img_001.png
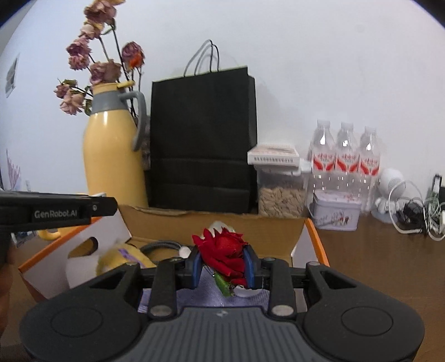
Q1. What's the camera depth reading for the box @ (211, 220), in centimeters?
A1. The camera is 31.2 centimeters from the box @ (211, 220).

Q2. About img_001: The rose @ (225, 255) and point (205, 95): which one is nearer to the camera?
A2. The closer one is the rose @ (225, 255).

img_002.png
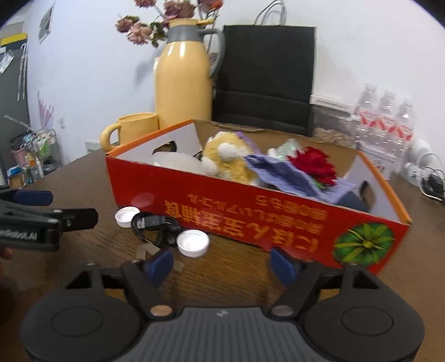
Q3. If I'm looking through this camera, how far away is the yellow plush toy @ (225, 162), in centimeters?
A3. 21.8 centimeters, roughly.

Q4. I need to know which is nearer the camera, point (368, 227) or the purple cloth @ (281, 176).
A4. That would be point (368, 227).

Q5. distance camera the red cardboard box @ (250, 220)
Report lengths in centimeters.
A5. The depth is 18.0 centimeters.

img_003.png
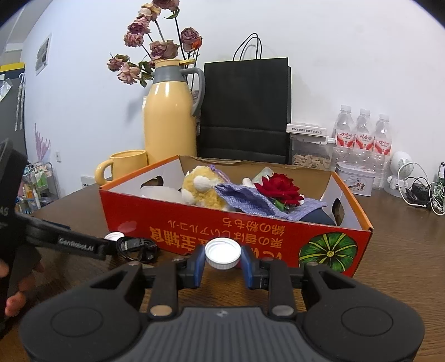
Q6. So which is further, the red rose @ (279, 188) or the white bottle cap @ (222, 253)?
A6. The red rose is further.

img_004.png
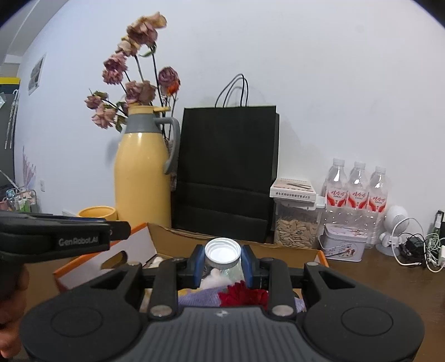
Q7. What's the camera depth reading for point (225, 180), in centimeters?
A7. Somewhere near 50.0 centimeters.

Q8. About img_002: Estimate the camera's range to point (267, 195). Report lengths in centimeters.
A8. 16.0 centimeters.

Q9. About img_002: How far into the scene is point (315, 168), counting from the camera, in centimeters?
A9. It's about 19.2 centimeters away.

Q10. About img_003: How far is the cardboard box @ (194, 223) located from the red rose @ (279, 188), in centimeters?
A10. Around 10.4 centimeters.

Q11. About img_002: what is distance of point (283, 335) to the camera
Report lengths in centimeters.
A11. Roughly 4.5 centimeters from the viewpoint.

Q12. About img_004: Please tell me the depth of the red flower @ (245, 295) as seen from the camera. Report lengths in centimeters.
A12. Somewhere near 18.4 centimeters.

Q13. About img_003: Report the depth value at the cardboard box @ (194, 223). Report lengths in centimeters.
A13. Somewhere near 20.8 centimeters.

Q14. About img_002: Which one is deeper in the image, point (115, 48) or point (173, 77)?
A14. Point (115, 48) is the more distant one.

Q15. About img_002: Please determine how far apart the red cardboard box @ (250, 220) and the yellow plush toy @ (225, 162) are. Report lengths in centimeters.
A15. Best guess: 7.3 centimeters.

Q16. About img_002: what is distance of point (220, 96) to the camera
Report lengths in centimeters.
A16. Approximately 51.5 centimeters.

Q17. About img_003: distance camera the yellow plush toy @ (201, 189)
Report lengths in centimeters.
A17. The camera is 25.1 centimeters from the yellow plush toy @ (201, 189).

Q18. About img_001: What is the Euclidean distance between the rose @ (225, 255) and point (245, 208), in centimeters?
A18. 32.5 centimeters or so.

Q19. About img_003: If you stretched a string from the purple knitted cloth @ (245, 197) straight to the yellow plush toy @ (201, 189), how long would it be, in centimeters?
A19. About 6.1 centimeters.

